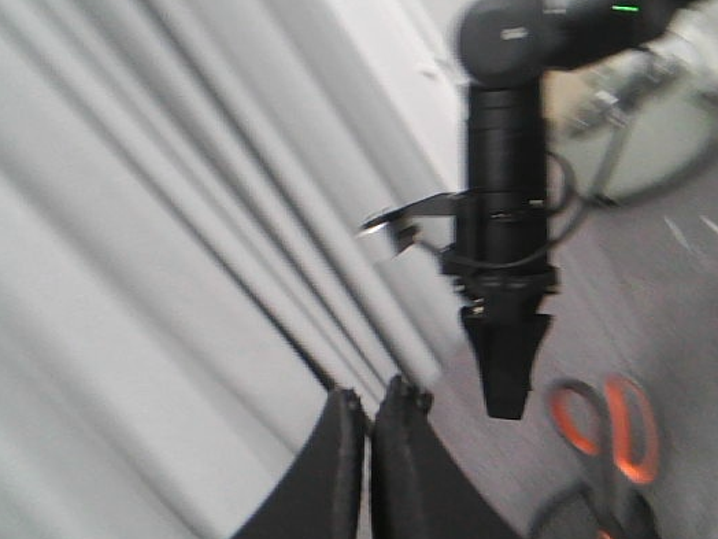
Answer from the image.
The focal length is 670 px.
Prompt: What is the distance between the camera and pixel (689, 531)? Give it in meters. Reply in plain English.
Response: It's about 0.532m away.

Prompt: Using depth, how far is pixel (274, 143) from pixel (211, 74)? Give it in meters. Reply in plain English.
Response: Looks like 0.113m.

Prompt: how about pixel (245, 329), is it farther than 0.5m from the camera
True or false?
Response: true

